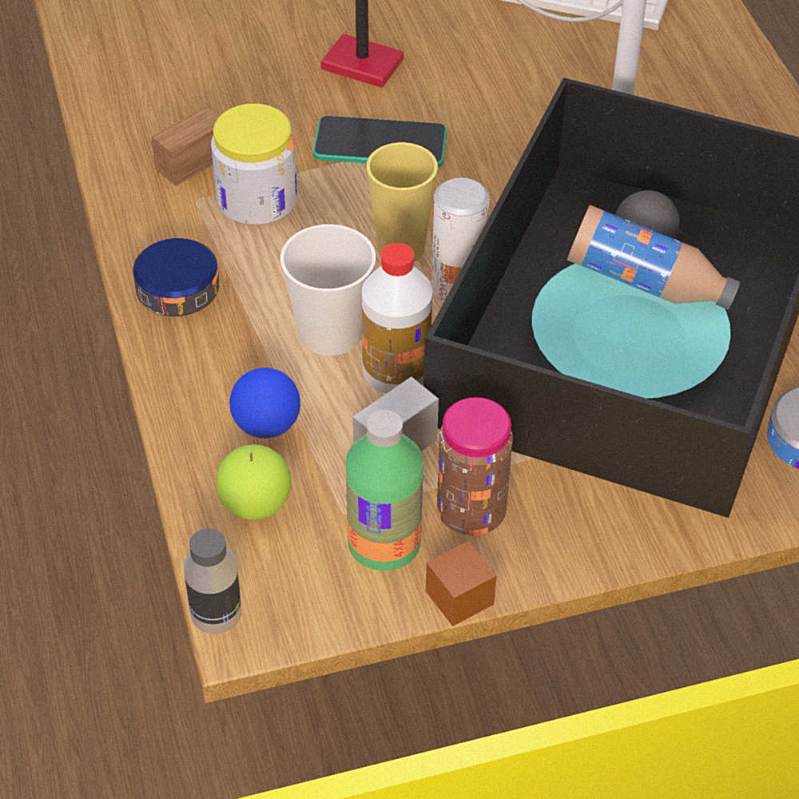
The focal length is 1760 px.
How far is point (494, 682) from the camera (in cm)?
259.5
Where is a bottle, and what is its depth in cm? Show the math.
Position in the image: (384, 494)
Opposite edges: (346, 490), (422, 490)
Size in pixels = 422 - 346 = 76 px
Actual size ~ 6.5 cm
Distance from the camera = focal length * actual size / size in pixels = 1760 * 6.5 / 76 = 150.5 cm
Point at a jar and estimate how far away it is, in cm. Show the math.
Position in the image: (474, 466)
Opposite edges: (438, 464), (509, 468)
Size in pixels = sqrt((509 - 438)**2 + (468 - 464)**2) = 71 px
Actual size ~ 6.1 cm
Distance from the camera = focal length * actual size / size in pixels = 1760 * 6.1 / 71 = 151.2 cm
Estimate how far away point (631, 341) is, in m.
1.744
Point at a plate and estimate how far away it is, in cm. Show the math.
Position in the image: (627, 335)
Opposite edges: (533, 309), (721, 361)
Size in pixels = sqrt((721 - 533)**2 + (361 - 309)**2) = 195 px
Actual size ~ 19.2 cm
Distance from the camera = focal length * actual size / size in pixels = 1760 * 19.2 / 195 = 173.3 cm
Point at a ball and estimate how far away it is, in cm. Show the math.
Position in the image: (264, 403)
Opposite edges: (229, 403), (300, 403)
Size in pixels = 300 - 229 = 71 px
Actual size ~ 6.5 cm
Distance from the camera = focal length * actual size / size in pixels = 1760 * 6.5 / 71 = 161.1 cm
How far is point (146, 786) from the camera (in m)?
2.479
